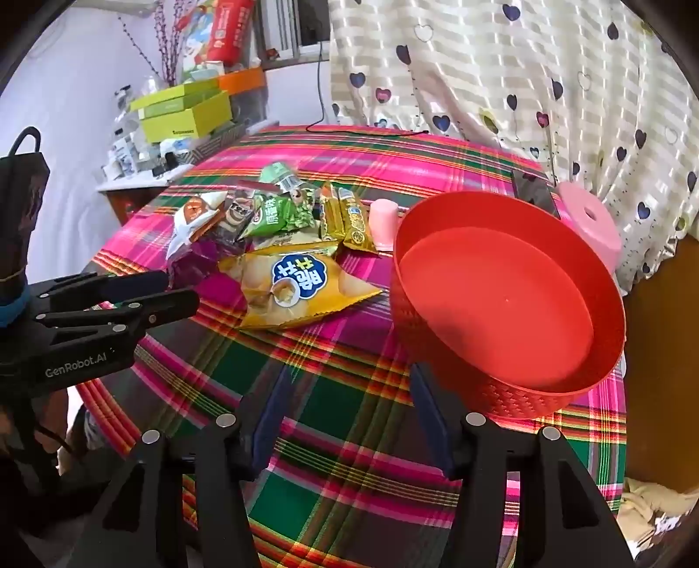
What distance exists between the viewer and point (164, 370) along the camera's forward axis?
19.0cm

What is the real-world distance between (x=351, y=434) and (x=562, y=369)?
17.6cm

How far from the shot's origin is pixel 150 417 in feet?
0.53

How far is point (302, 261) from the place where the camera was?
7.46 inches

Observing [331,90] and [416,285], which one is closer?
[416,285]

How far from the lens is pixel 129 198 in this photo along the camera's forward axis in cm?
82.2

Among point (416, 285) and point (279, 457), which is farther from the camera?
point (416, 285)

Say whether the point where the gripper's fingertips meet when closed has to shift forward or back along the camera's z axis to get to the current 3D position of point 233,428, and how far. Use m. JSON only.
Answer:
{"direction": "back", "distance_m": 0.060}

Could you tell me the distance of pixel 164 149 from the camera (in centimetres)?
53.3

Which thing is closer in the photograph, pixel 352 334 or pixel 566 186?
pixel 352 334

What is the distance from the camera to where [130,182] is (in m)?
0.58

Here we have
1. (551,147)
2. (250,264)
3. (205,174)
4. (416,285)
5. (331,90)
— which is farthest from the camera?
(331,90)

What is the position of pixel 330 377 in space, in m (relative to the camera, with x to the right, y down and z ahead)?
(-0.013, 0.057, 0.186)

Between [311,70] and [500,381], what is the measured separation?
3.085 feet

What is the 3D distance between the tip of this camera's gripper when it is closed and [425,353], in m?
0.06

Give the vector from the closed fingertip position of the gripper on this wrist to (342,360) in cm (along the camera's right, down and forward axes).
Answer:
(-0.5, 1.0, 6.5)

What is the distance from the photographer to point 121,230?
363mm

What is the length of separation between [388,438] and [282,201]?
225 millimetres

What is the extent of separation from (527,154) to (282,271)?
72.7cm

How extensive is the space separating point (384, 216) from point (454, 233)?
84 millimetres

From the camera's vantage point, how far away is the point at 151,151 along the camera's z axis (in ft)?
1.89

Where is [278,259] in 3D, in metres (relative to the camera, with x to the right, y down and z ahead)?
(-0.051, -0.028, 0.190)

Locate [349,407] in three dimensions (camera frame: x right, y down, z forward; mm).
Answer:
(1, 74, 171)

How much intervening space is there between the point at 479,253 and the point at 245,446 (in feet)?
0.86

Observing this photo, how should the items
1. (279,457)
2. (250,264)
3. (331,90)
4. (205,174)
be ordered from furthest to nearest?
(331,90), (205,174), (250,264), (279,457)

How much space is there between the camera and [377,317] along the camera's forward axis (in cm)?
21.8

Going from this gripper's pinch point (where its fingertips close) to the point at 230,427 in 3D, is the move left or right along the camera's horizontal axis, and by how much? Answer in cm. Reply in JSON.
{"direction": "left", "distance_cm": 3.7}
